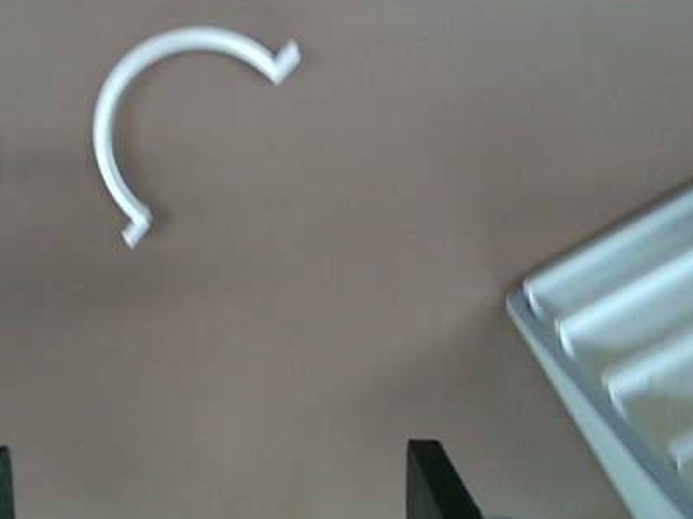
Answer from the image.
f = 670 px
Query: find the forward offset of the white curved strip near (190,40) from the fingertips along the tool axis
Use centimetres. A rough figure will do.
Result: About 34 cm along the axis.
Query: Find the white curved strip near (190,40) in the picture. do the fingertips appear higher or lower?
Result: The fingertips are lower in the picture.
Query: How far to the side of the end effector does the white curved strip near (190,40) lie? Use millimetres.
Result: Something like 38 mm left.
